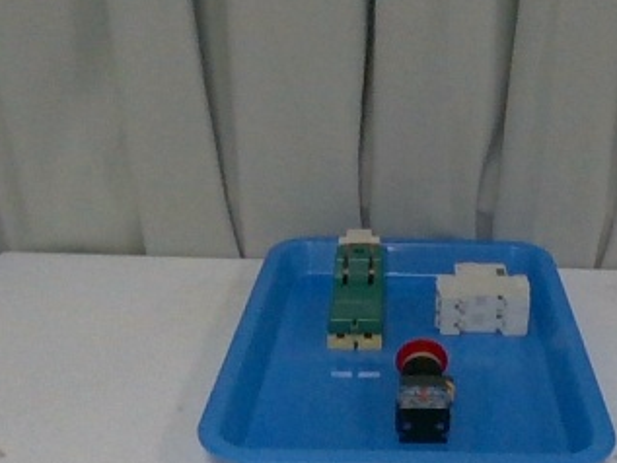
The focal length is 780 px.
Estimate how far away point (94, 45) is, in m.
0.643
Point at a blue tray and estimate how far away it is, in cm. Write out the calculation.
Position in the image: (300, 407)
Edge pixels: (228, 355), (588, 363)
Span in pixels = sqrt((588 - 228)^2 + (363 - 355)^2) = 360 px
Real span ≈ 25.7 cm
Distance from the camera = focal length * real span / span in pixels = 780 * 25.7 / 360 = 55.7 cm
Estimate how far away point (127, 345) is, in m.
0.625
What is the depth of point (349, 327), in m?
0.609
